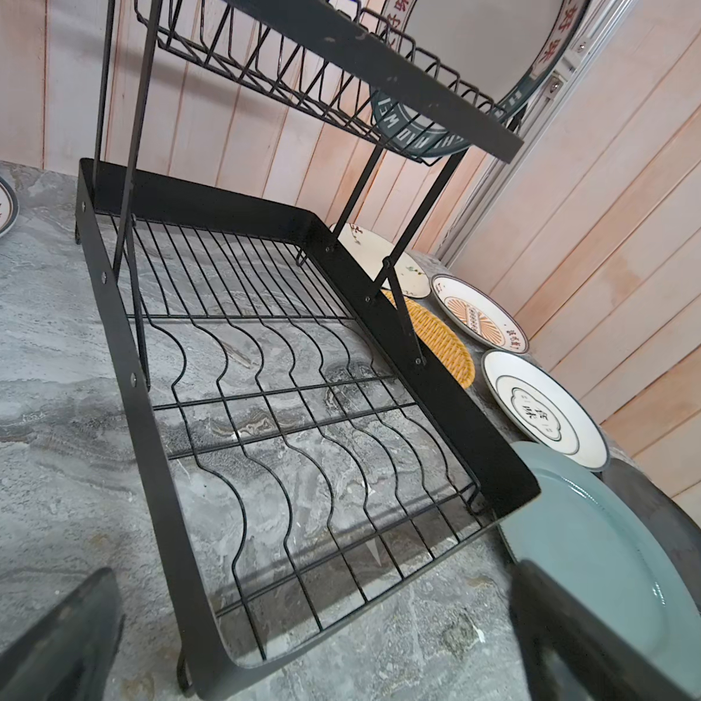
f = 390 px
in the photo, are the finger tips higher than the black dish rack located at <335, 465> No
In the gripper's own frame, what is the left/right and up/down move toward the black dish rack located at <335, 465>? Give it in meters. Right: 0.021m; down: 0.136m
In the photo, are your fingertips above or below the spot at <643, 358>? Below
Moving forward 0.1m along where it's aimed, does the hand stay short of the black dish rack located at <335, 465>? Yes
